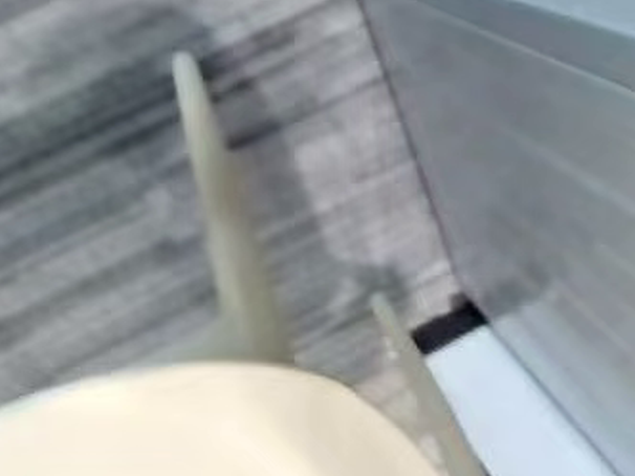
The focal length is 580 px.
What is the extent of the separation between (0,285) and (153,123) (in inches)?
10.98

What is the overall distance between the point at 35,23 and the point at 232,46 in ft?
0.668

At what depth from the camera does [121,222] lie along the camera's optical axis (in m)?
0.704

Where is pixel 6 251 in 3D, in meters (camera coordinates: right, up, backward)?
(-0.370, -0.014, -0.691)

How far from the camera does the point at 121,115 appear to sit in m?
0.639

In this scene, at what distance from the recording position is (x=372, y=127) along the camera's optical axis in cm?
70.3

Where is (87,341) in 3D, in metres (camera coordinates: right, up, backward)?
(-0.299, -0.131, -0.766)

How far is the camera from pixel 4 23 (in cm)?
56.8

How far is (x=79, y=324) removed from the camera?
0.753 metres

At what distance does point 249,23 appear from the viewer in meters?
0.616

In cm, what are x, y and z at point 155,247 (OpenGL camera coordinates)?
(-20.3, -1.0, -73.0)

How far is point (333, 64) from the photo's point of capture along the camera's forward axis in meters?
0.654

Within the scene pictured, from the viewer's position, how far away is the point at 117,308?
756 millimetres

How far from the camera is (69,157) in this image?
0.651 m
